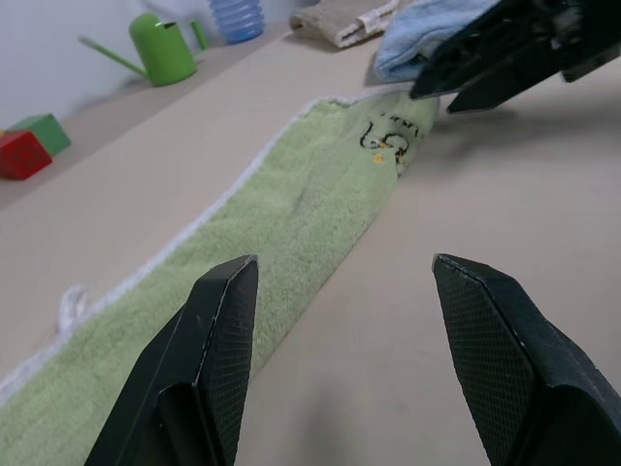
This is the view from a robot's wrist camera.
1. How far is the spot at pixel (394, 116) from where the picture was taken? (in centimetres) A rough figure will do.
Estimated at 25 cm.
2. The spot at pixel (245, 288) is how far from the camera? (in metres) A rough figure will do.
I'd say 0.09 m.
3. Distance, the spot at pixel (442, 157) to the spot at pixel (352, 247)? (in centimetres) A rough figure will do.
About 8 cm, straight-line.
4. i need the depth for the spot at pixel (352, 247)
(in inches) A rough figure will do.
I'd estimate 7 in.
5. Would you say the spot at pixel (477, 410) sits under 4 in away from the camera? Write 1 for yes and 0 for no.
1
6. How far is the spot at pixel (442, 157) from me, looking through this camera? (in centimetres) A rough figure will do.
About 22 cm.
